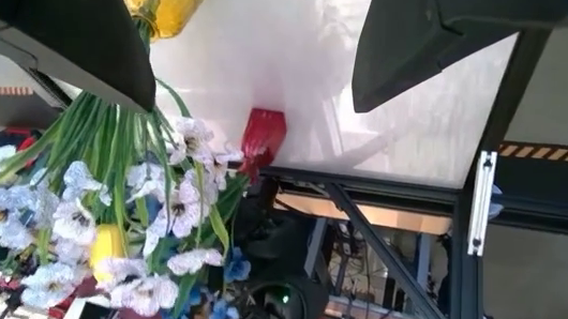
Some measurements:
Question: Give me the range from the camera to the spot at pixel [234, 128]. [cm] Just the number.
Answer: 61.3

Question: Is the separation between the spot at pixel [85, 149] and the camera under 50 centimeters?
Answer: yes

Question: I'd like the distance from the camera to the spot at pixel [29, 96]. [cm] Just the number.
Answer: 270.3

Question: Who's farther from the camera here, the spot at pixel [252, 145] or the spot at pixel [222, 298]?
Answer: spot at pixel [252, 145]

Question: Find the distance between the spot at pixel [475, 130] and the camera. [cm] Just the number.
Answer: 45.0

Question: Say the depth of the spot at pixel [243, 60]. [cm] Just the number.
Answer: 46.4

